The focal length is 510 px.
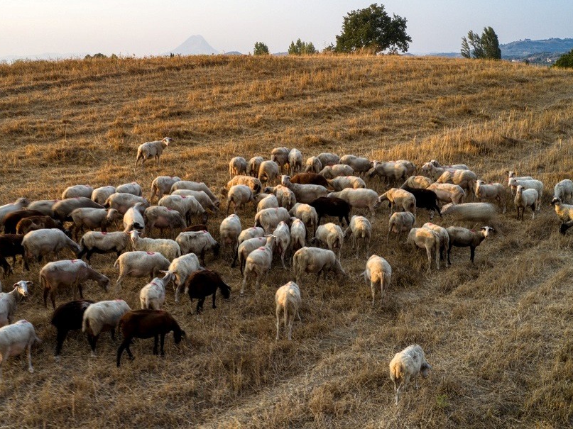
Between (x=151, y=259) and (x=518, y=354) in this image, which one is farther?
(x=151, y=259)

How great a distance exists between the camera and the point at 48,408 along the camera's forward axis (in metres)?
6.35

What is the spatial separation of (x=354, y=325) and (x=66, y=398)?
174 inches

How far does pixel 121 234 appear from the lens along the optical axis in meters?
10.3

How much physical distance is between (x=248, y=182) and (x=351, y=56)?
2857 cm

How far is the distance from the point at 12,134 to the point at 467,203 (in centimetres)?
1721

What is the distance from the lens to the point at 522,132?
69.2ft

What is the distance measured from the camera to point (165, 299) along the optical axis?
30.2 ft

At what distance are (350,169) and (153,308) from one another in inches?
342

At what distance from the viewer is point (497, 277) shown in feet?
32.8

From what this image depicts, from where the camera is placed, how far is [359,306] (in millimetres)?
8957

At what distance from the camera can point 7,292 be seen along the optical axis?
911cm

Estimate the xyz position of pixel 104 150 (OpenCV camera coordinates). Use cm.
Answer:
(-670, -235, 1870)

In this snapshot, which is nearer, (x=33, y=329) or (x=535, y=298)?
(x=33, y=329)

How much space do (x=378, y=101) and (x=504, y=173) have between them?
11.5 m

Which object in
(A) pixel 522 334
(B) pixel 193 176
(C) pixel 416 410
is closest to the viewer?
(C) pixel 416 410

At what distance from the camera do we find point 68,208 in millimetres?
11628

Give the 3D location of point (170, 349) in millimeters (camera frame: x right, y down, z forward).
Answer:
(-1749, 2048, 7709)

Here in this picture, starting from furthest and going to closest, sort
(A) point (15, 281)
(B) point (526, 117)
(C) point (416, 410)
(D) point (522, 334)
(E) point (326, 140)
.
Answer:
1. (B) point (526, 117)
2. (E) point (326, 140)
3. (A) point (15, 281)
4. (D) point (522, 334)
5. (C) point (416, 410)

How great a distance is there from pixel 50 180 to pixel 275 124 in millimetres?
10391

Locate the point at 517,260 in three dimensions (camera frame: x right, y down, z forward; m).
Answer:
(4.83, 0.96, 10.80)

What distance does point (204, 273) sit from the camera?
28.6 feet

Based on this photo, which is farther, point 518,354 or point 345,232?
point 345,232
